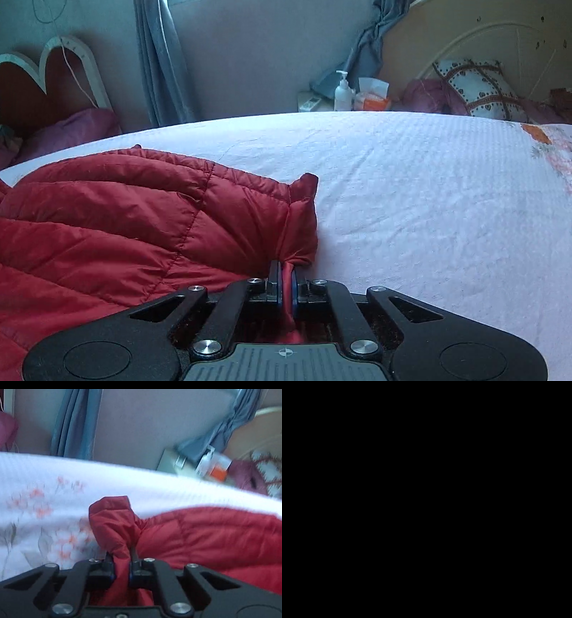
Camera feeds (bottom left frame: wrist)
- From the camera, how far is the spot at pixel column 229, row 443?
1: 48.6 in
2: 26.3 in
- 1
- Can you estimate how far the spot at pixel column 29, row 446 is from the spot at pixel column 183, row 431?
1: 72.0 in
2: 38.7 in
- 2
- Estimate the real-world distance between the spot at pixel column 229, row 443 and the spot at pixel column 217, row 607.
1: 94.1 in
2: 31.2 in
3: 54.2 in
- 3
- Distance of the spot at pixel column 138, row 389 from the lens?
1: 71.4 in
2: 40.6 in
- 2
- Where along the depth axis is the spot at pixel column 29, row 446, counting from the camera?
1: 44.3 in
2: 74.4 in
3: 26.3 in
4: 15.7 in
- 1
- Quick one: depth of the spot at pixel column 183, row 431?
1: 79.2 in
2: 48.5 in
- 2
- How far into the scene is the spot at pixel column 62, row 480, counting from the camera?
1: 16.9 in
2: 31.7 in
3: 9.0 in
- 3
